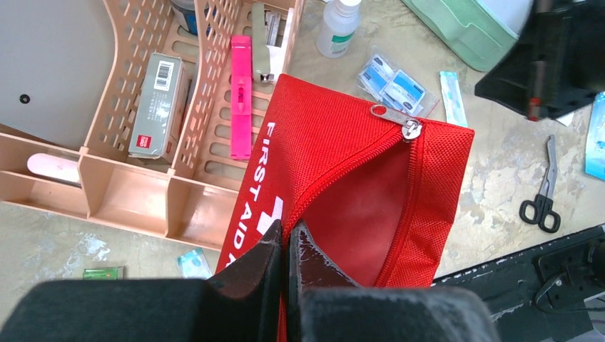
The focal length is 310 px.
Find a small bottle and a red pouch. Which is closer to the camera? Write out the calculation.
Small bottle: pixel (337, 38), depth ~ 37.8 cm
Red pouch: pixel (337, 174), depth ~ 13.6 cm
Comparison: 13.6 < 37.8
Answer: red pouch
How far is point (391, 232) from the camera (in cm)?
17.9
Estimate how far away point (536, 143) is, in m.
0.454
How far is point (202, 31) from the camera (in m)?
0.271
